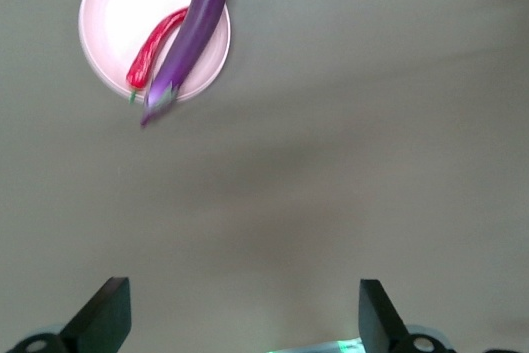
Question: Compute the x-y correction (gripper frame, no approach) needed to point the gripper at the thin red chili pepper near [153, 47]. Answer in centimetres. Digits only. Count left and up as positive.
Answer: [14.9, 15.5]

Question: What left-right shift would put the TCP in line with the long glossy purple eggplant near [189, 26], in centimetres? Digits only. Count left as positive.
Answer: 9.4

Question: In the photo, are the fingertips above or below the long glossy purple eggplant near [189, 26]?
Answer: below

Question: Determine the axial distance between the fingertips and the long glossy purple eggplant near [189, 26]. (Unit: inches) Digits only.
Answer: 13.6

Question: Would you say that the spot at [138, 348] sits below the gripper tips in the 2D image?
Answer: yes

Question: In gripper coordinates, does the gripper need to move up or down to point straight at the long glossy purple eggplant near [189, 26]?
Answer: up

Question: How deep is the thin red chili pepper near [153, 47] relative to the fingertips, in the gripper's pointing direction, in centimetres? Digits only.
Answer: 37.1

